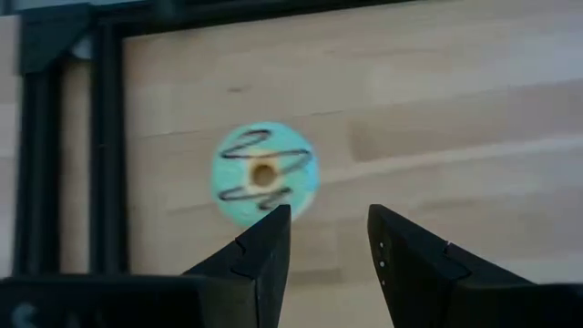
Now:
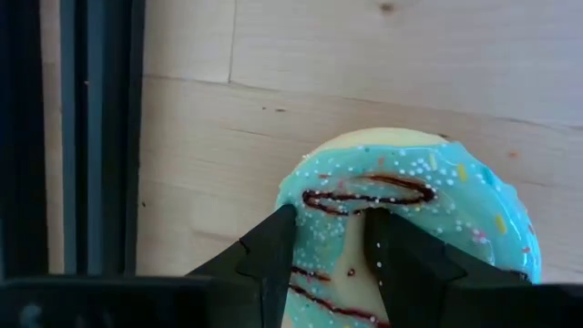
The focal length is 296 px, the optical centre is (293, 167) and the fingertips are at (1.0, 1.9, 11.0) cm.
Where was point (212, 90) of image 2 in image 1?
[164, 138]
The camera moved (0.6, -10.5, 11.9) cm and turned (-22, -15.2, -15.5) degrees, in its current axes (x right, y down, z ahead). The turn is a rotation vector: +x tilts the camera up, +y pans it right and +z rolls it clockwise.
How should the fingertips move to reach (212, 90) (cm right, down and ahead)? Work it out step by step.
Match in image 1: (164, 138)
Lens distortion: small
With the camera's turn undone = (164, 138) rotated by (22, 15.2, 15.5) degrees = (267, -6)
Shift in y = -6 − 90 = -96 px
Pixels from centre = -6 − 167 = -173 px
Depth = (focal length × move down − pixels from centre × move ahead) ÷ shift = (296 × (-10.5) − (-173) × 11.9) ÷ (-96) = (-3108 − (-2058.7)) ÷ (-96) = -1049.3 ÷ (-96) = 10.9 cm
Right of the camera = (x − centre x) × depth ÷ focal length = (212 − 293) × 10.9 ÷ 296 = -3.0 cm
Down from the camera = (y − centre y) × depth ÷ focal length = (90 − 167) × 10.9 ÷ 296 = -2.8 cm
From the fingertips = (right, down, depth) − fingertips = (-3.0, -2.8, 10.9) − (1.0, 1.9, 11.0) = (-4.0, -4.7, -0.1) cm
Between the fingers? no
